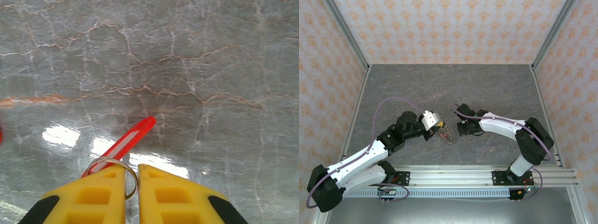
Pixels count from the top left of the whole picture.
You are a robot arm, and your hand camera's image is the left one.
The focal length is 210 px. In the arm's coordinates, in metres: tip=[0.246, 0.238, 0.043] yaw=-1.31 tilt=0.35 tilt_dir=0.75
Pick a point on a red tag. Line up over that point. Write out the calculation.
Red tag: pixel (126, 141)
Going straight down, the gripper lands at: (141, 148)
Offset right in the image ≈ -0.007 m
Offset up in the image ≈ 0.008 m
Image right, in the arm's axes = (cos(yaw), sin(yaw)) = (cos(-1.31), sin(-1.31)) = (0.258, -0.966)
Image up, in the arm's axes = (-sin(yaw), cos(yaw)) = (0.966, 0.258)
Move = offset right × image right + offset up × image up = -0.007 × (0.258, -0.966) + 0.008 × (0.966, 0.258) = (0.006, 0.009) m
New position = tip + move = (0.246, 0.238) + (0.006, 0.009) = (0.252, 0.247) m
Distance to move = √(0.006² + 0.009²) = 0.011 m
Already lined up (within 0.02 m)? 0.011 < 0.02, so yes
